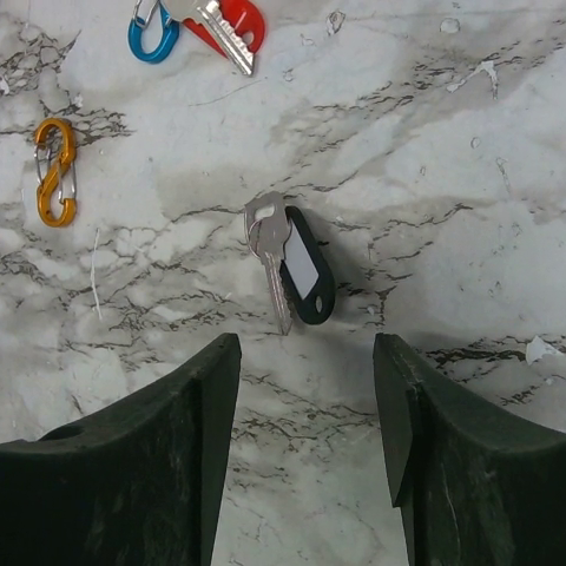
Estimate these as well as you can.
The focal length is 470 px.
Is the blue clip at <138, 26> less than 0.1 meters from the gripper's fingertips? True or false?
false
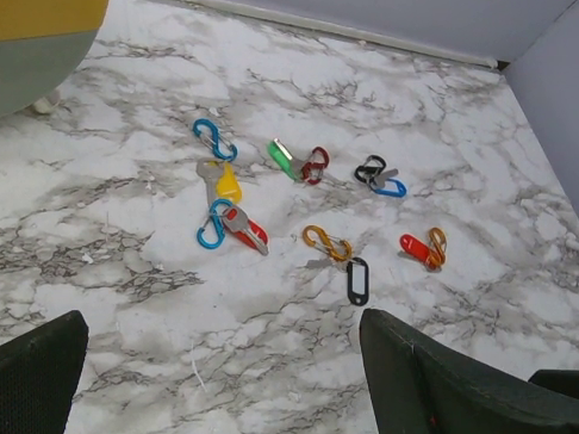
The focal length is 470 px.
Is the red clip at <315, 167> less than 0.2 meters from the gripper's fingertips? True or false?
false
